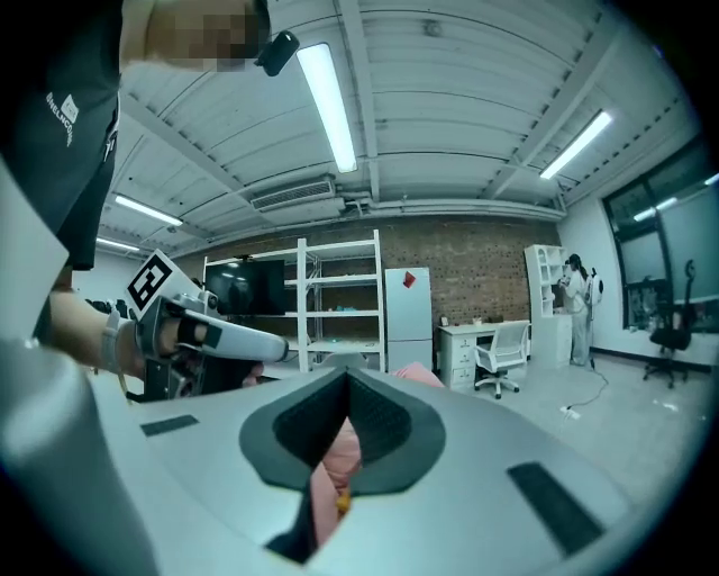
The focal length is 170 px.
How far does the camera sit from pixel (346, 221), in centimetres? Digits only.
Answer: 264.6
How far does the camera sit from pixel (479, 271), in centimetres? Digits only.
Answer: 222.6
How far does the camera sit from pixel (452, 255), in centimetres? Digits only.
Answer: 233.4
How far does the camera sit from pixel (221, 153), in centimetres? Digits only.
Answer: 134.0
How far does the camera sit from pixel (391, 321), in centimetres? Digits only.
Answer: 186.5
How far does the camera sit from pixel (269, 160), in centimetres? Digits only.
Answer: 161.3
